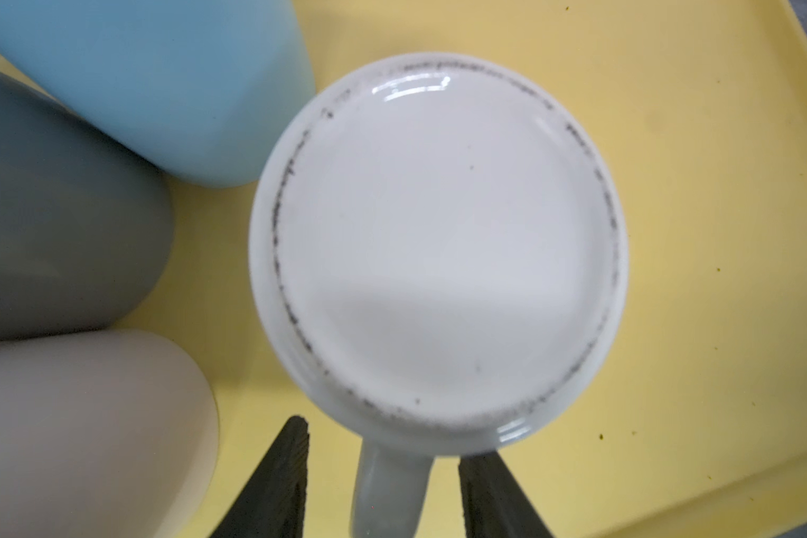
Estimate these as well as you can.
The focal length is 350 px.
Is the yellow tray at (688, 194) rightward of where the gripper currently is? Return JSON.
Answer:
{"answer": true}
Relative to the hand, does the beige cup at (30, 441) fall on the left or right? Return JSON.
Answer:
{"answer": "left"}
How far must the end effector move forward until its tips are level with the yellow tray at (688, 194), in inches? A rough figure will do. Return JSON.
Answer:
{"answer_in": 3}
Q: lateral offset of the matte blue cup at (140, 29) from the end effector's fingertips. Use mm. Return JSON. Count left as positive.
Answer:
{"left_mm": 56}
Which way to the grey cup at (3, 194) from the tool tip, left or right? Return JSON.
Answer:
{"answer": "left"}
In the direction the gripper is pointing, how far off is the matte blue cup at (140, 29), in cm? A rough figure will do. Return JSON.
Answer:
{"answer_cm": 3}
